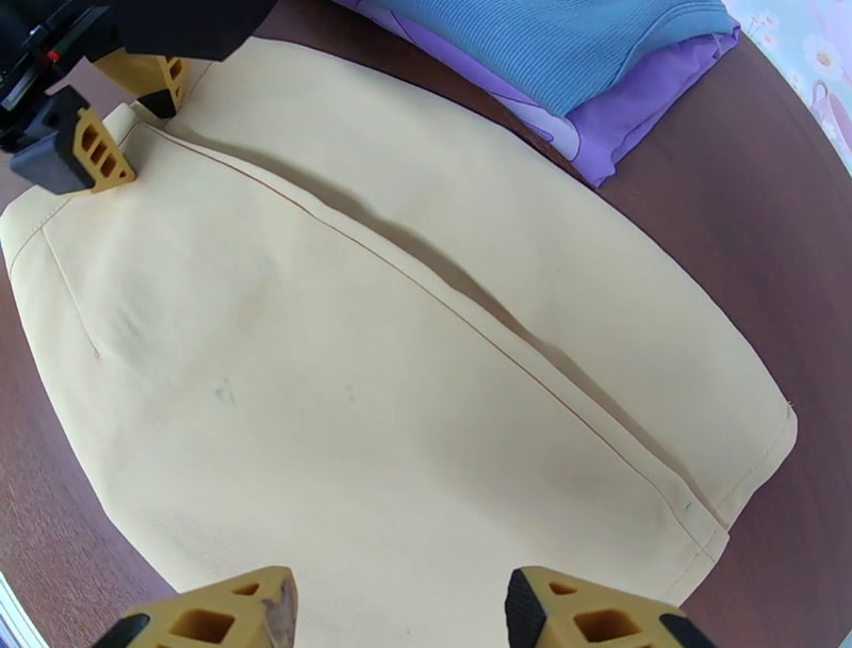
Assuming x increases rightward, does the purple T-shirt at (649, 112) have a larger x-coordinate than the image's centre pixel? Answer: yes
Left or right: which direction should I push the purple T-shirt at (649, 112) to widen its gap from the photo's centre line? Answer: right
